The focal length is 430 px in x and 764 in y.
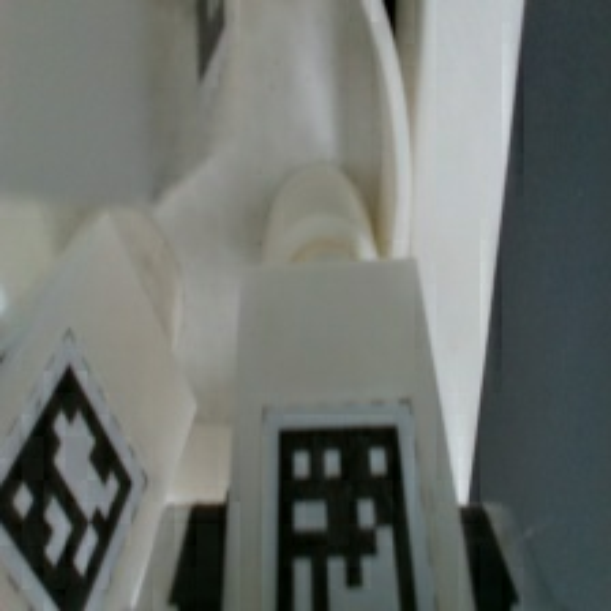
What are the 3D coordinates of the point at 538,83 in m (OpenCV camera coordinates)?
(0.063, -0.034, 0.120)

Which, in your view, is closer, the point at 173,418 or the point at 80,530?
the point at 80,530

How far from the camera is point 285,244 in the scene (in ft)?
0.358

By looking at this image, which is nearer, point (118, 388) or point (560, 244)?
point (118, 388)

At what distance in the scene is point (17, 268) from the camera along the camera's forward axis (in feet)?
0.354

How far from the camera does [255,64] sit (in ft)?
0.371

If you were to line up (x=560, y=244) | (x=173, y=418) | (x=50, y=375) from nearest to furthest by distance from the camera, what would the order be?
(x=50, y=375) < (x=173, y=418) < (x=560, y=244)

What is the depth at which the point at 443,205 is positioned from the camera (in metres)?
0.099

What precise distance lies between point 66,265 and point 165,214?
0.121 ft

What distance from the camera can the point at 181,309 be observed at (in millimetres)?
129

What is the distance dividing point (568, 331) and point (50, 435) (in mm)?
147

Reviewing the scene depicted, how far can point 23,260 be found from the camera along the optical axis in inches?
4.31

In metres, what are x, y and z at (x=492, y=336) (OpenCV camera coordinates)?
(0.060, 0.007, 0.142)

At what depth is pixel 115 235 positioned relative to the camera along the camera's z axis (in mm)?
97

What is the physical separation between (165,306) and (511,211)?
4.01 inches

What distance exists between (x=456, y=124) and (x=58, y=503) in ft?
0.292

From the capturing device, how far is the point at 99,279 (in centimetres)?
9.2

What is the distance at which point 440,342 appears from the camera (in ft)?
0.356

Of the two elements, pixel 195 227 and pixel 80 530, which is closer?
pixel 80 530

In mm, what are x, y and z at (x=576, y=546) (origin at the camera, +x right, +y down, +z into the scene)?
(105, 55, 170)

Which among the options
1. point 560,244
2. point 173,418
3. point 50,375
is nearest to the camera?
point 50,375

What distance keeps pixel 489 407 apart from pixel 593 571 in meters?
0.071

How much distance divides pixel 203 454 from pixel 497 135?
0.322 ft
